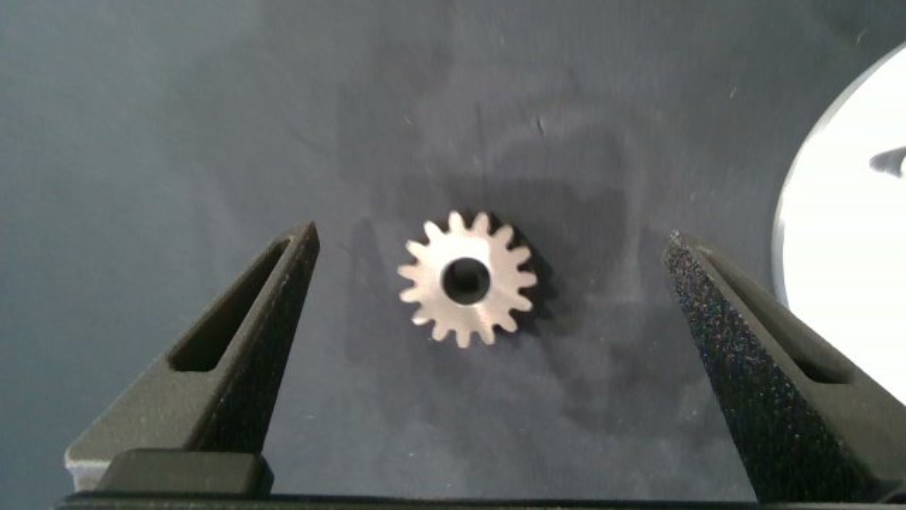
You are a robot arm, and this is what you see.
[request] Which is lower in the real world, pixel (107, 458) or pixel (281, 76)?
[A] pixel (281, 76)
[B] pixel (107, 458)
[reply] A
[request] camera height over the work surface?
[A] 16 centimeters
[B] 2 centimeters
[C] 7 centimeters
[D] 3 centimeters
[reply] A
